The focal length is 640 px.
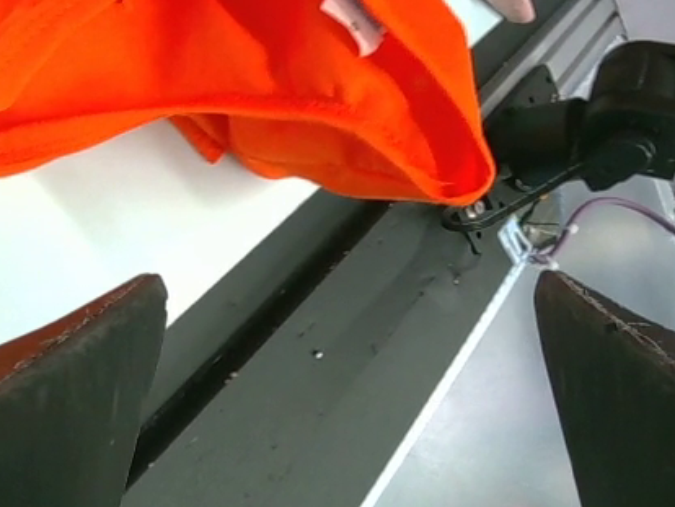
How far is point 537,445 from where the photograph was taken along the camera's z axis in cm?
51.3

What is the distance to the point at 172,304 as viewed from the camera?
12.00 inches

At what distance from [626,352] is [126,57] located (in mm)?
186

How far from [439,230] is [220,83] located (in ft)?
0.82

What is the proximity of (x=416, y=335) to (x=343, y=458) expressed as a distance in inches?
3.67

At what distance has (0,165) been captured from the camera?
22.2 centimetres

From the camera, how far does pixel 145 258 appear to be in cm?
29.7

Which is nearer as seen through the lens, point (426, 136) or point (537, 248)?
point (426, 136)

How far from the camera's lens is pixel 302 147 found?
0.27 m

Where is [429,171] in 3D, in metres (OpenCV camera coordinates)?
(0.032, -0.028, 0.219)

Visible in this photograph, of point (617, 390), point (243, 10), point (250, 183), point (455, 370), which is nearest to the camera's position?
point (617, 390)

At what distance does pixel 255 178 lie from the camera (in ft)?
1.12

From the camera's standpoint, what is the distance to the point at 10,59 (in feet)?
0.62

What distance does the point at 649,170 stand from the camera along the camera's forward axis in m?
0.41

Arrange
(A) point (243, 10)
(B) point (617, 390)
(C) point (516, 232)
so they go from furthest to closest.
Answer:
(C) point (516, 232) → (A) point (243, 10) → (B) point (617, 390)

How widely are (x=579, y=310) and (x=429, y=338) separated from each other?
12.21 inches

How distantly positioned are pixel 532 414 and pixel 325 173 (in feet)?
1.08

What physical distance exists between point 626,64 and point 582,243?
222mm

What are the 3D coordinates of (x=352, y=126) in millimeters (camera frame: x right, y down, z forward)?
(5, -42, 208)

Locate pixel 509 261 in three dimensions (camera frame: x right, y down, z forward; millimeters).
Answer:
(136, 6, 500)

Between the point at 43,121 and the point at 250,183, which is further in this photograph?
the point at 250,183

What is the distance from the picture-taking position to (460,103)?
208 millimetres

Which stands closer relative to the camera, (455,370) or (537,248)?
(455,370)
